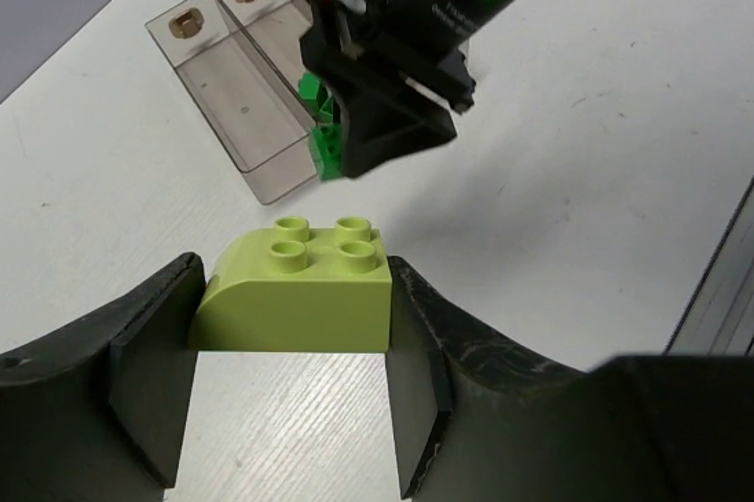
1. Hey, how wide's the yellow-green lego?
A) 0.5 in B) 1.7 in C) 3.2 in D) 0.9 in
B) 1.7 in
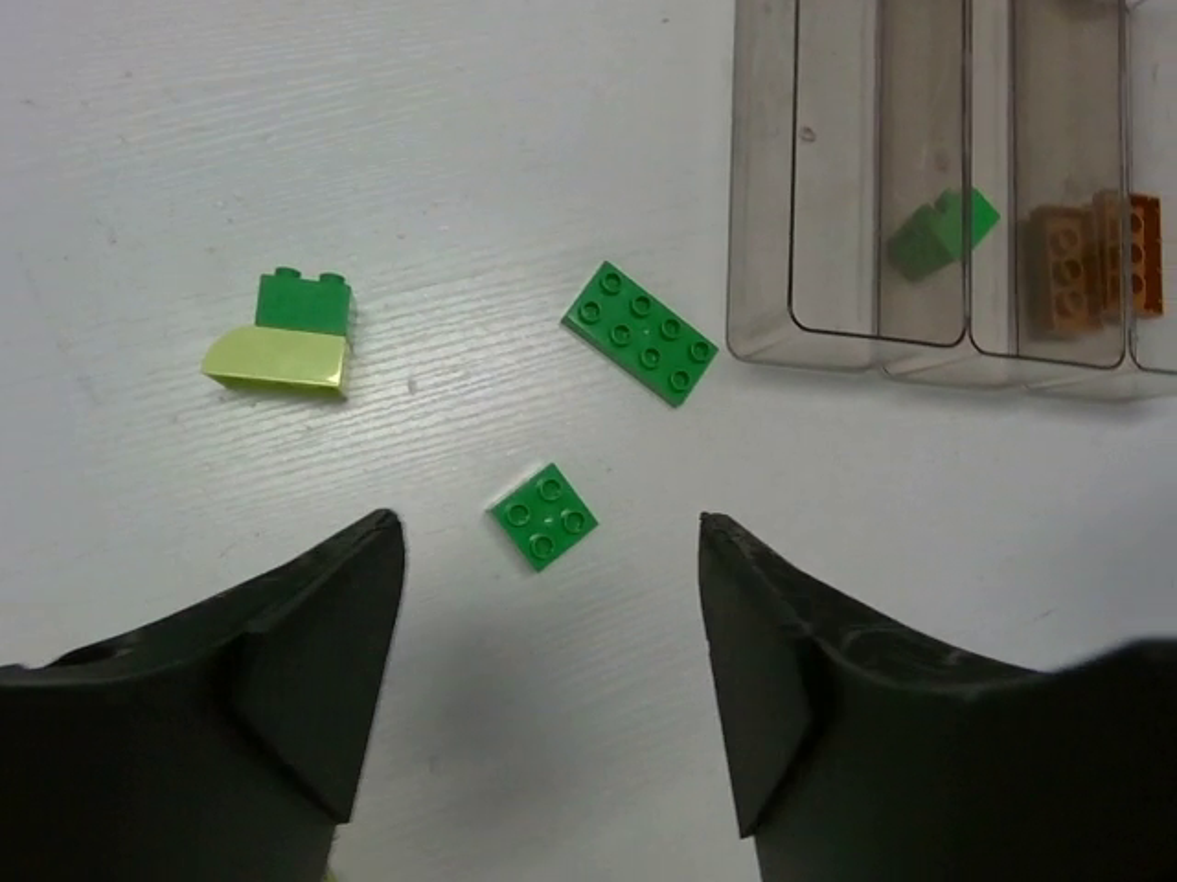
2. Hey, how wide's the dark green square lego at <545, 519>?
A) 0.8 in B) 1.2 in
B) 1.2 in
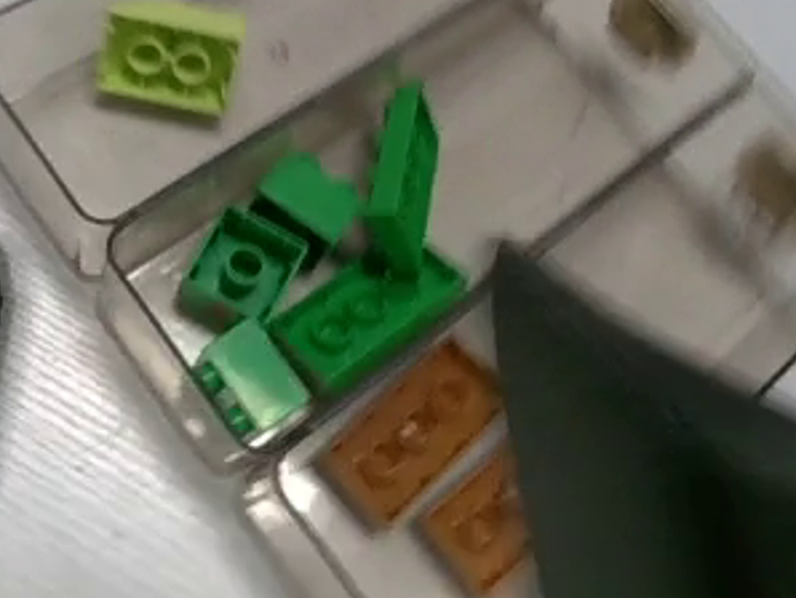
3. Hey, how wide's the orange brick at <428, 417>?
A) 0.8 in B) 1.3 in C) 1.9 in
B) 1.3 in
